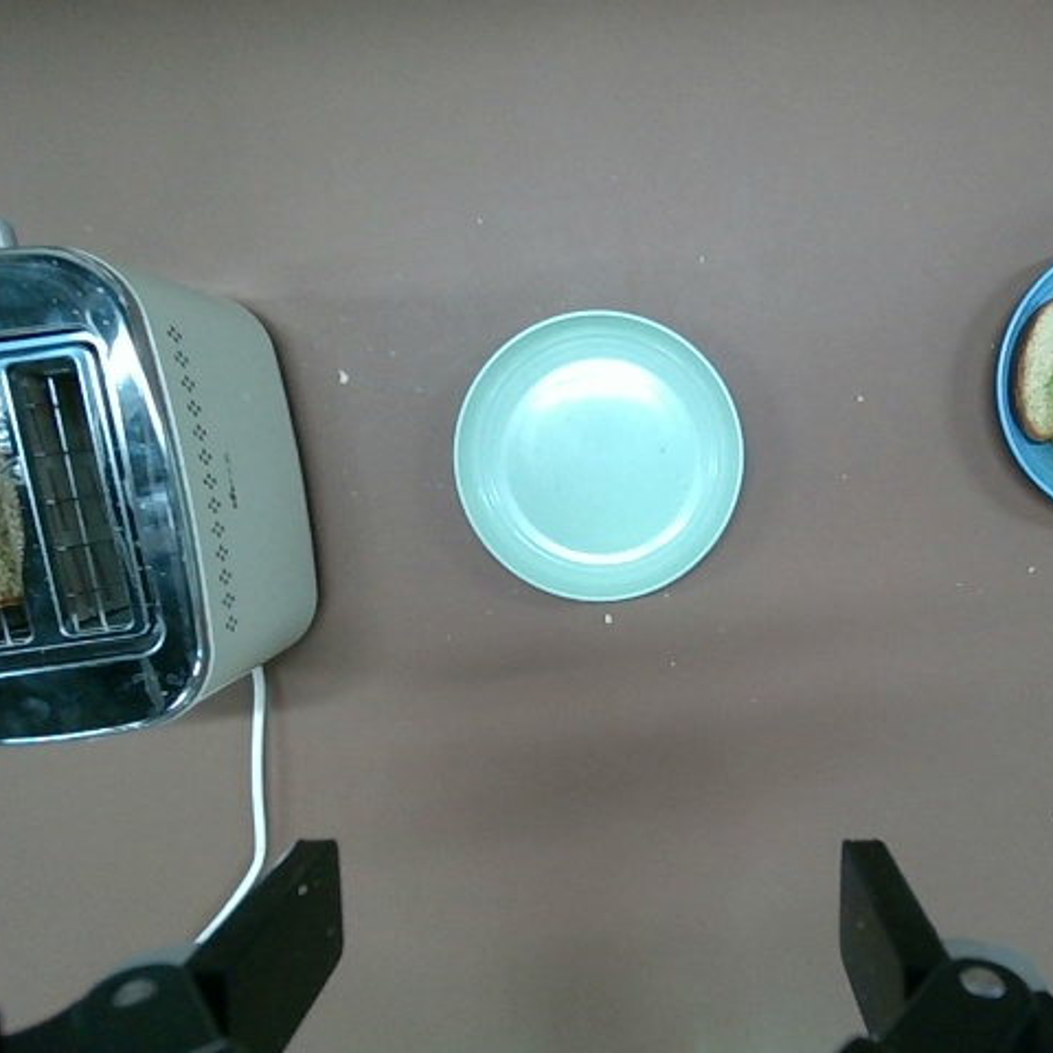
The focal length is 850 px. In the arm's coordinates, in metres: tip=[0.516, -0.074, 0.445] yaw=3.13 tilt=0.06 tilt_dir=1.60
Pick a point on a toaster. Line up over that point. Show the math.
Toaster: at (126, 389)
Spot straight below the gripper: (631, 529)
Offset right in the picture ≈ -0.246 m
Offset up in the picture ≈ 0.102 m
Picture right, in the arm's axes = (cos(yaw), sin(yaw)) = (cos(3.13), sin(3.13)) = (-1.000, 0.012)
Picture up, in the arm's axes = (-sin(yaw), cos(yaw)) = (-0.012, -1.000)
Move = offset right · picture right + offset up · picture up = -0.246 · (-1.000, 0.012) + 0.102 · (-0.012, -1.000) = (0.245, -0.105) m
New position = tip + move = (0.516, -0.074) + (0.245, -0.105) = (0.761, -0.179) m
Distance to move = √(0.245² + (-0.105)²) = 0.267 m
Lined up already (within 0.02 m)? 0.267 ≥ 0.02, so no
